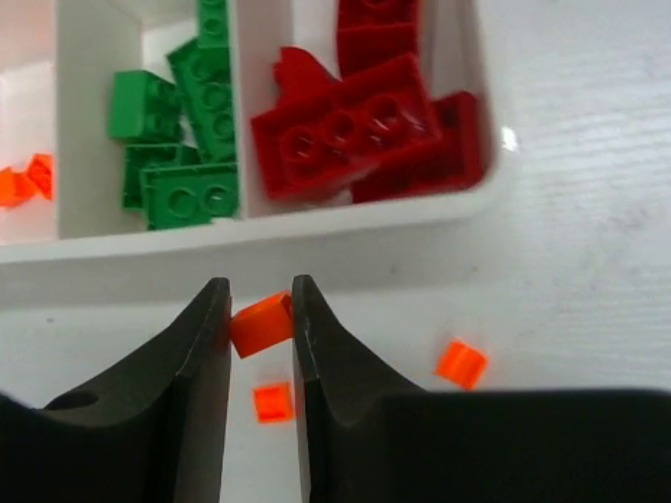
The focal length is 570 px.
[request] If you ran a tape measure from the lens to each object, which of the small orange lego at x=462, y=363 or the orange two-stud lego at x=262, y=325 would give the larger reading?
[reply] the small orange lego
[request] If a robot that mixes up left and right were told to grab the one on the left in this view, which of the orange two-stud lego at x=262, y=325 or the small orange lego at x=462, y=363 would it grab?
[reply] the small orange lego
[request] Does moving the small orange lego at x=462, y=363 rightward, as the camera sees it, eat into the gap between it and the orange two-stud lego at x=262, y=325?
[reply] no
[request] If I tell someone to run a cable straight from the camera to one object, which needs less cable, the small orange lego at x=462, y=363 or the orange two-stud lego at x=262, y=325?
[reply] the orange two-stud lego
